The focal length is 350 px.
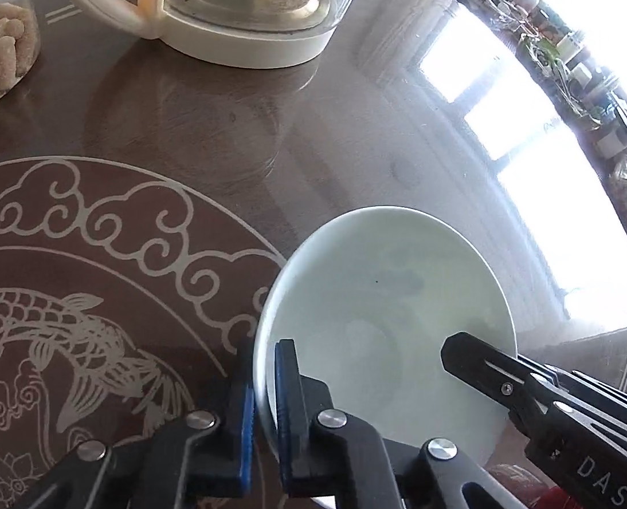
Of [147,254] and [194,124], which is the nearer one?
[147,254]

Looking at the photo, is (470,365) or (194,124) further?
(194,124)

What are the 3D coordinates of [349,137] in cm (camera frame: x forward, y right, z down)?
(21.2, 2.4, -7.3)

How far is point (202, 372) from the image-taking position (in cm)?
13.8

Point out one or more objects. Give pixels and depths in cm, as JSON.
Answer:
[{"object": "carved fish medallion", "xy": [19, 325], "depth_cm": 11.3}]

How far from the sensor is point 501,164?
270mm

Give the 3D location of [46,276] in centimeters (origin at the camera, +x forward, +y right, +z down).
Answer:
(12.4, -11.8, 0.9)

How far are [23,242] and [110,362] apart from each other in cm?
7.2

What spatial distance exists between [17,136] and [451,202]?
272mm

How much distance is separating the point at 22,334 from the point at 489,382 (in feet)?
0.653

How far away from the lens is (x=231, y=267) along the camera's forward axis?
15.8 cm

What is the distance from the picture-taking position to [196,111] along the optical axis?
0.590 ft

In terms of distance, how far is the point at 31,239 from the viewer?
0.126m

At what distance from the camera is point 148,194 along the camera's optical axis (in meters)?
0.155

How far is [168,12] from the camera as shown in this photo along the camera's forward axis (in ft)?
0.537

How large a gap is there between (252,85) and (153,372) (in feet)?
0.570

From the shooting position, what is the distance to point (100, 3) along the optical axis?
129 millimetres

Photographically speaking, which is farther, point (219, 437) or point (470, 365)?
point (470, 365)
